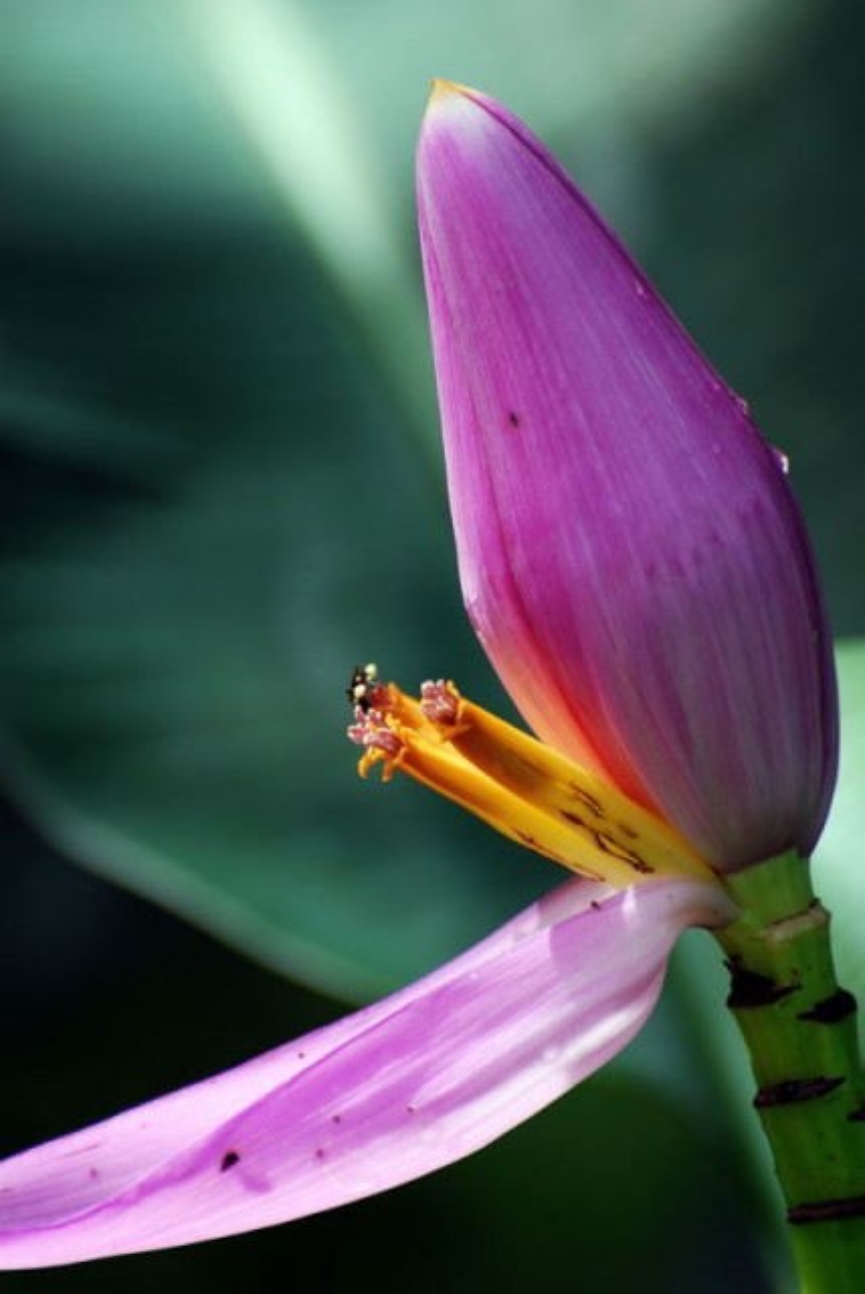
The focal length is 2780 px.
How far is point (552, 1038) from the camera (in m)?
0.318
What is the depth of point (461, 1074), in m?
0.317
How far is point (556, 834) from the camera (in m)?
0.343
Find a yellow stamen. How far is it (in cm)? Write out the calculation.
Location: (522, 789)
Opposite edges: (368, 712), (704, 878)
Size in pixels = sqrt((704 - 368)^2 + (878 - 712)^2) = 375 px
True size: about 4.6 cm
Distance from the camera = focal length * true size / size in pixels = 2780 * 4.6 / 375 = 34.1 cm
